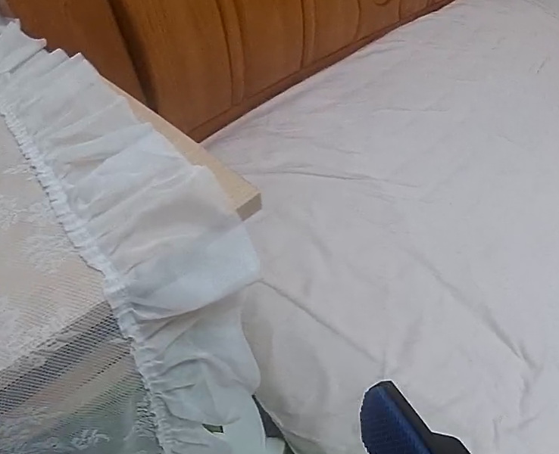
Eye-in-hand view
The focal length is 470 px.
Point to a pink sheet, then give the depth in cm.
<509, 244>, 68 cm

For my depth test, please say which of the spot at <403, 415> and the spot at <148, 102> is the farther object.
spot at <148, 102>

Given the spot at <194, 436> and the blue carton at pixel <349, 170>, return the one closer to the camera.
not found

